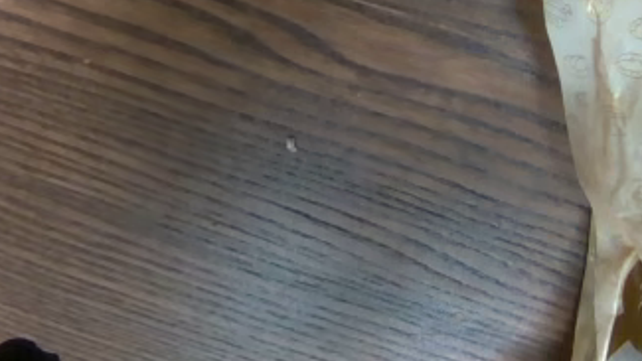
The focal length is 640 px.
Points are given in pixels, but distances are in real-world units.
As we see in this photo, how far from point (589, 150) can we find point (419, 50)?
4.6cm

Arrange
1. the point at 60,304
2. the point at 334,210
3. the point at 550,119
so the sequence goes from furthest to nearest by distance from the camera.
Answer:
the point at 60,304, the point at 334,210, the point at 550,119

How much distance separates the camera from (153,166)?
0.17m

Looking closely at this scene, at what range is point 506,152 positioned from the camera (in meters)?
0.15

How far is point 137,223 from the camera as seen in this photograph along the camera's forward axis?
0.18 metres

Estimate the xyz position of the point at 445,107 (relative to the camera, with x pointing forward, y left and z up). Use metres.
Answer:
(0.152, -0.030, 0.018)

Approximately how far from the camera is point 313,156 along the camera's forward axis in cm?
16.4

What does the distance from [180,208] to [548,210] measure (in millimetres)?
97

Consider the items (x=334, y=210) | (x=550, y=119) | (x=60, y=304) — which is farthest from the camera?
(x=60, y=304)

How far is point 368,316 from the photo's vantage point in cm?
18.1

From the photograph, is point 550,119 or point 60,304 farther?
point 60,304

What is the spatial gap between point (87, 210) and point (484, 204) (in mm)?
109

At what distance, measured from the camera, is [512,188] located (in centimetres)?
15.7

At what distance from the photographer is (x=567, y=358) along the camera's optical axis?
17.3 cm

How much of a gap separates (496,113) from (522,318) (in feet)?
0.19

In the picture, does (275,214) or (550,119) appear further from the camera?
(275,214)

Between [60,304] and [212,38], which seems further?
[60,304]

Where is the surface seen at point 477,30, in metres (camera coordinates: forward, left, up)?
(0.143, -0.036, 0.034)

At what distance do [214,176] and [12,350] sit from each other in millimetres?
85

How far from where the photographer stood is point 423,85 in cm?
15.1

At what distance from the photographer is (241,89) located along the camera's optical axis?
16.1 cm

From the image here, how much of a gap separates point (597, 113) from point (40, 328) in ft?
0.57

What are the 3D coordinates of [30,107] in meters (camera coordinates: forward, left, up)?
(0.175, 0.077, 0.020)
